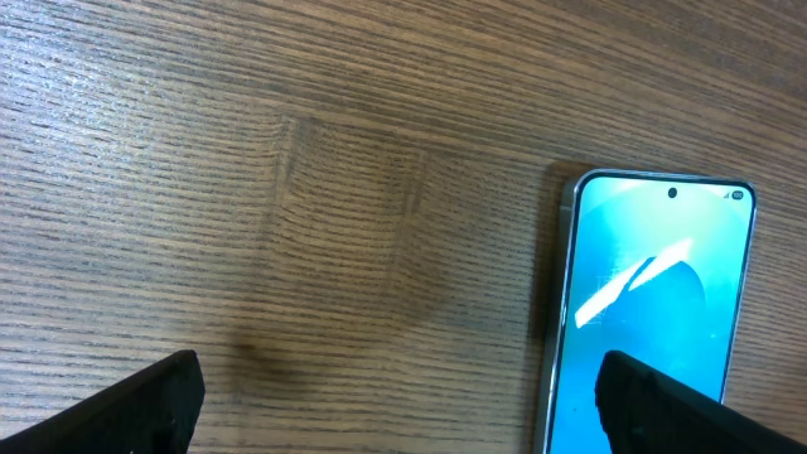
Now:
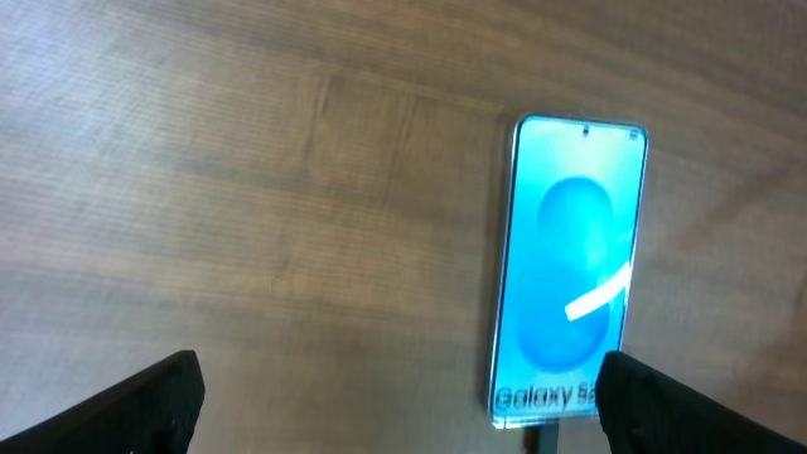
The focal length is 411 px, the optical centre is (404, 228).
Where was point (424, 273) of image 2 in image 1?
[442, 387]
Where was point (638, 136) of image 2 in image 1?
[744, 196]
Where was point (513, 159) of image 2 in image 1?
[572, 225]
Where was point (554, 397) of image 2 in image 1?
out of view
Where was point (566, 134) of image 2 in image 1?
[645, 190]
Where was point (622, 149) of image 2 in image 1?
[721, 210]
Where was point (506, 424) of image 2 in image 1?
out of view
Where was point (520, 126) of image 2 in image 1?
[582, 186]
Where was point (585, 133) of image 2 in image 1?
[672, 193]
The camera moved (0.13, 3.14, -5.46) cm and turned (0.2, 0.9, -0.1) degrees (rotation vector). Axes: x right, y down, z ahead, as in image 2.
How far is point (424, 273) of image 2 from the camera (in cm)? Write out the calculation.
Match in image 1: (442, 387)
Lens distortion: small
Corrected for the turn = (442, 387) rotated by (-0.2, -0.9, 0.1) degrees = (435, 389)
Shift in y = 389 - 273 = 116 px
Pixels from centre = 389 - 228 = 161 px
Depth = (focal length * move down - pixels from centre * move ahead) / shift = (411 * 3.14 - 161 * (-5.46)) / 116 = (1290.54 - (-879.06)) / 116 = 2169.6 / 116 = 18.7 cm
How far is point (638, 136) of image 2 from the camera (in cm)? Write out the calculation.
Match in image 1: (744, 196)
Lens distortion: small
Corrected for the turn = (744, 196) rotated by (-0.2, -0.9, 0.1) degrees = (733, 198)
Shift in x = 733 - 638 = 95 px
Pixels from centre = 733 - 404 = 329 px
Depth = (focal length * move right - pixels from centre * move ahead) / shift = (411 * 0.13 - 329 * (-5.46)) / 95 = (53.43 - (-1796.34)) / 95 = 1849.77 / 95 = 19.5 cm
